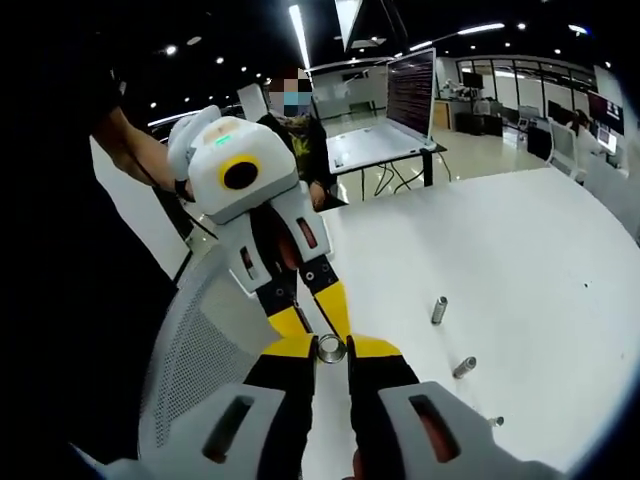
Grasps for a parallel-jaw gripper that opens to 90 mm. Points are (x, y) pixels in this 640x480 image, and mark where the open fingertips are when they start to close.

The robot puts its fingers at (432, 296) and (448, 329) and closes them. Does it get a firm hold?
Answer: Yes

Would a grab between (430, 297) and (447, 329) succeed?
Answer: Yes

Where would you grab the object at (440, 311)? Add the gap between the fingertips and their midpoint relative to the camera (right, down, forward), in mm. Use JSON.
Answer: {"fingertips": [[434, 303], [444, 322]], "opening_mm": 34, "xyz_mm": [153, 94, 252]}

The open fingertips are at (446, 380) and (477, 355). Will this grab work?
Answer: Yes

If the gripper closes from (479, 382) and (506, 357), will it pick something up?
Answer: No

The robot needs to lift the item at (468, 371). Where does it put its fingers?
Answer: [[444, 382], [480, 355]]

